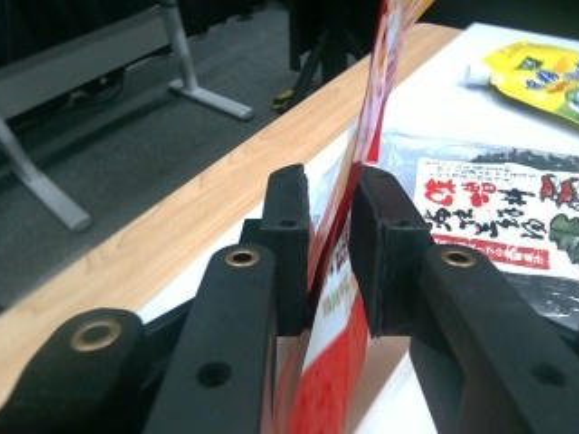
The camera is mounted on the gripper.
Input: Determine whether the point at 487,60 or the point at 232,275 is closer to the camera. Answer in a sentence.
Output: The point at 232,275 is closer.
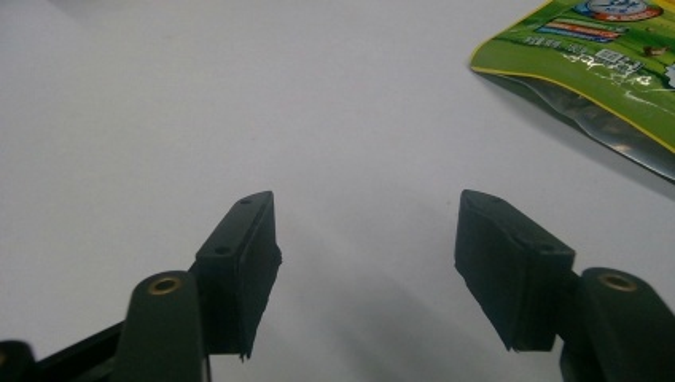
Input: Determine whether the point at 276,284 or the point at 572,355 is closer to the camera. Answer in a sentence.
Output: The point at 572,355 is closer.
